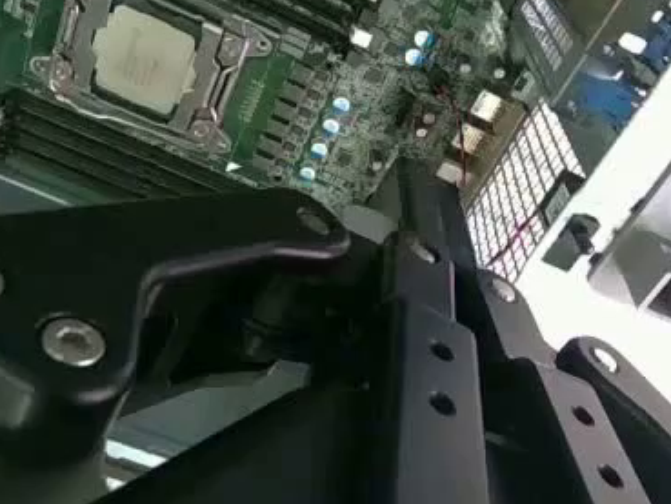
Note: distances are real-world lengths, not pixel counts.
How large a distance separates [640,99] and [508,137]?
4.42 inches

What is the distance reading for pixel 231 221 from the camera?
0.352 ft

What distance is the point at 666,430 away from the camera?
10.6 centimetres

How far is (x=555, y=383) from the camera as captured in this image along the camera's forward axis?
0.100 m

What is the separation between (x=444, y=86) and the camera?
34.0cm

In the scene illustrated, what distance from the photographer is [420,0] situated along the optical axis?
32.1 centimetres

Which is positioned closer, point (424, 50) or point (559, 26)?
point (559, 26)

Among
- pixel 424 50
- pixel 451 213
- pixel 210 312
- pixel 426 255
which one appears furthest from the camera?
pixel 424 50

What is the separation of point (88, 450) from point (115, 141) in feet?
1.033

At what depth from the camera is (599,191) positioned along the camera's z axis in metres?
0.200

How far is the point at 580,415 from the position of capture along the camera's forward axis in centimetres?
9.7

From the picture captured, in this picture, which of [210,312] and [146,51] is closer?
[210,312]

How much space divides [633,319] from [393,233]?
1.149 ft

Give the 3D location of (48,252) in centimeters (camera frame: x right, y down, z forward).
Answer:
(-3.3, 0.0, 8.5)

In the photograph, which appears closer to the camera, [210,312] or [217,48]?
[210,312]

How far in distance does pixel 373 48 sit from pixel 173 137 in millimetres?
110

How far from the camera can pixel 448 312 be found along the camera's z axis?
0.112 metres

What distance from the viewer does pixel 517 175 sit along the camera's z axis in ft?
0.957

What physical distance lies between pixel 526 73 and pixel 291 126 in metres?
0.117

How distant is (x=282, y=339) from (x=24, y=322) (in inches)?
1.82

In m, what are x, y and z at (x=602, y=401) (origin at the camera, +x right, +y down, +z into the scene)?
(0.043, 0.024, 0.114)

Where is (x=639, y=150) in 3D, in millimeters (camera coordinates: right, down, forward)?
(83, -28, 192)

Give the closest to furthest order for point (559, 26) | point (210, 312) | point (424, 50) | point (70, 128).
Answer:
point (210, 312) < point (559, 26) < point (424, 50) < point (70, 128)
